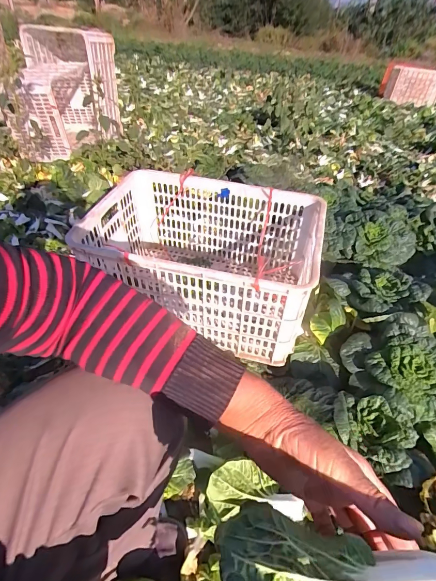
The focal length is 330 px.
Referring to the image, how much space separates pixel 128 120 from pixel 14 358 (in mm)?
1757

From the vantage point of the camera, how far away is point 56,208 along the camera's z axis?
144.2cm

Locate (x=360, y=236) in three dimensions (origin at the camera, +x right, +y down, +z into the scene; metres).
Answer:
(0.527, -0.199, 1.207)

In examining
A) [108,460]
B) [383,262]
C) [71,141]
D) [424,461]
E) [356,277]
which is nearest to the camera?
[108,460]

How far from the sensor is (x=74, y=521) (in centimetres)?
30.0

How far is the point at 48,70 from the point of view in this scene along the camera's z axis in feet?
4.839

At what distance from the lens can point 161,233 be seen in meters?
1.177

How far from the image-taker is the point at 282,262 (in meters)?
1.101

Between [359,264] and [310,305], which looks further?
[359,264]

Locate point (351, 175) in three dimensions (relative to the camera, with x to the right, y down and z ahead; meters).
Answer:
(0.774, -0.669, 1.904)

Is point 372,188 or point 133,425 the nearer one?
point 133,425

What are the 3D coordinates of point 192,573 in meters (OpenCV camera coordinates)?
(-0.042, 0.472, 0.545)

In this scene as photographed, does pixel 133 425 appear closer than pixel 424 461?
Yes

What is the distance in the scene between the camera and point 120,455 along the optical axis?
0.298 meters

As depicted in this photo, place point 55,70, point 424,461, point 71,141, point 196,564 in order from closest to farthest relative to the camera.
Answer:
point 196,564 → point 424,461 → point 55,70 → point 71,141

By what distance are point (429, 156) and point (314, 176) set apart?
0.924 meters

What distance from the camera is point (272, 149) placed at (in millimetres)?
2082

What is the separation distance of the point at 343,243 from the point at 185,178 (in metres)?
0.621

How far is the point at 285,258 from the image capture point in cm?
108.8

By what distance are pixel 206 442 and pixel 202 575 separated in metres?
0.218

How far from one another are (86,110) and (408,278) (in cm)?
167.5

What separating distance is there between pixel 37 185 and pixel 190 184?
929mm

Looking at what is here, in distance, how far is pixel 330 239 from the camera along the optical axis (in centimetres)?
121.9
